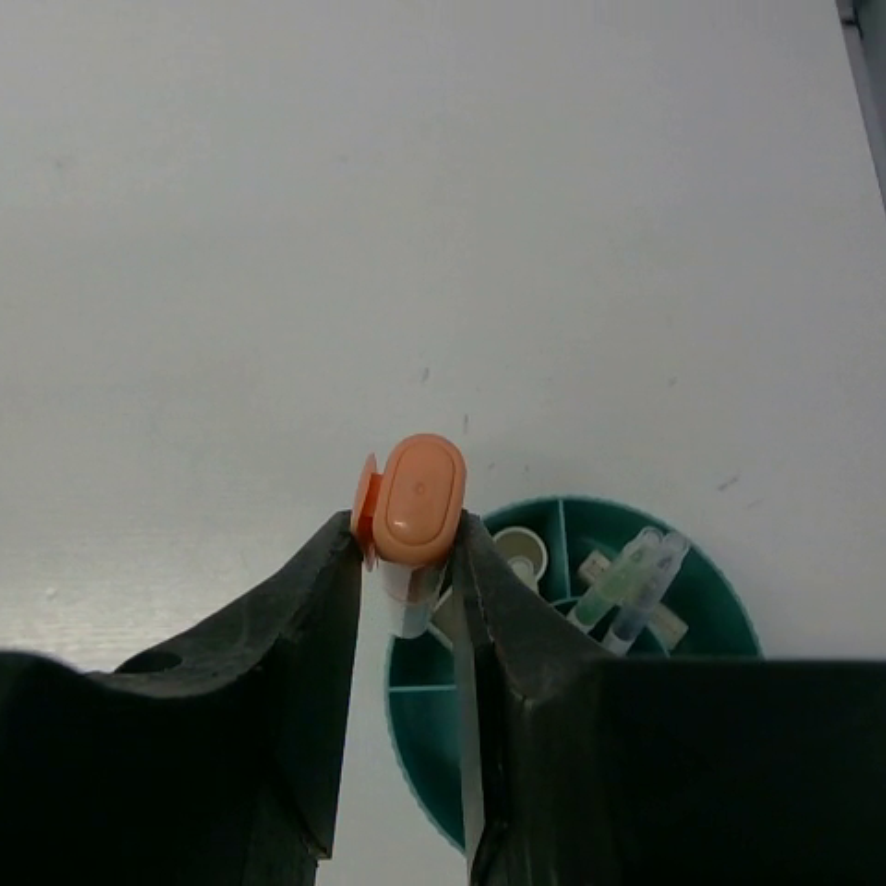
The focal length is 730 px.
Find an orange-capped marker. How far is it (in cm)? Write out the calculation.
Location: (414, 499)
Edge pixels: (351, 518), (452, 543)
Span in the image = √((452 - 351)² + (543 - 518)²) = 104 px
Physical span ≈ 1.8 cm
Depth = focal length · physical span / span in the image = 730 · 1.8 / 104 = 12.6 cm
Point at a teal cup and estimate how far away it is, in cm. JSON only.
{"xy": [741, 637], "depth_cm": 28.4}
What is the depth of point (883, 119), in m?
0.490
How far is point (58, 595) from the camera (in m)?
0.380
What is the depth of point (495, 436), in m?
0.405
